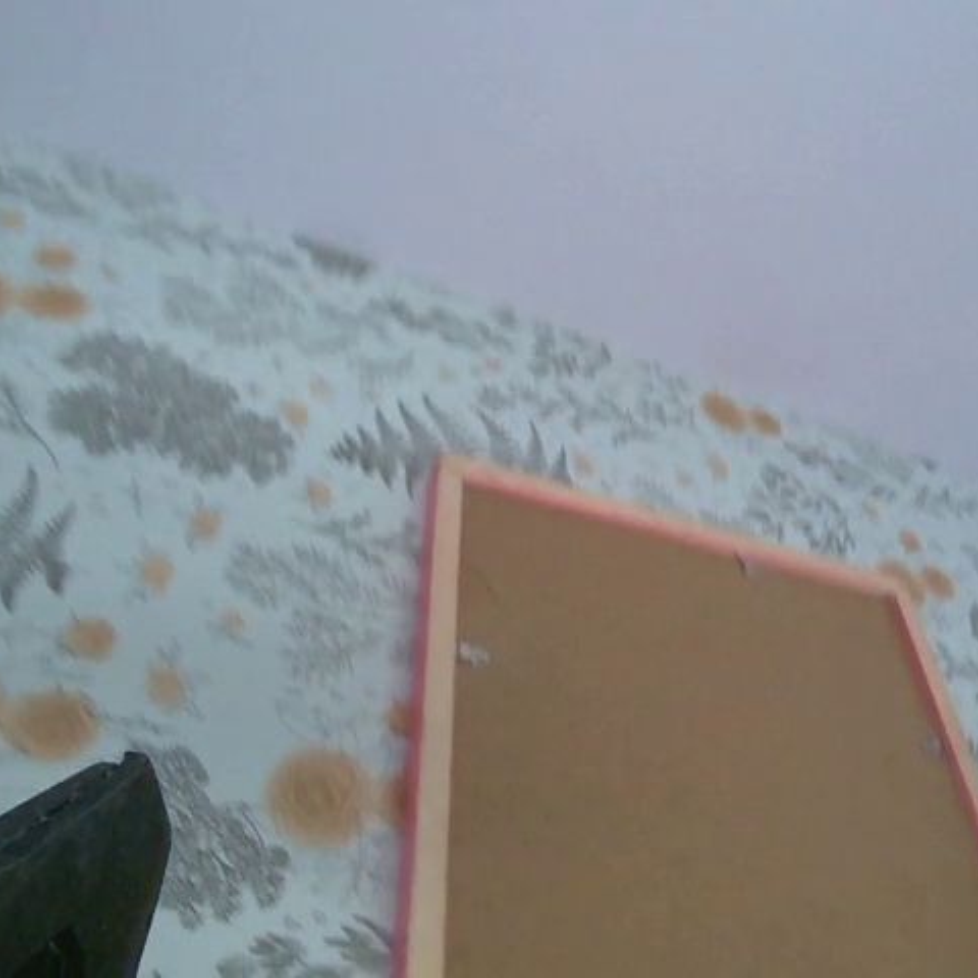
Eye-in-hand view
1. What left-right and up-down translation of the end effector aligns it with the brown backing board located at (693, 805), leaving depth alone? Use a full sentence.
The planar move that aligns the end effector with the brown backing board located at (693, 805) is 61 mm right and 246 mm down.
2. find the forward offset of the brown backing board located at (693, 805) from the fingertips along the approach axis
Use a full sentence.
The approach depth from the fingertips to the brown backing board located at (693, 805) is about 248 mm.
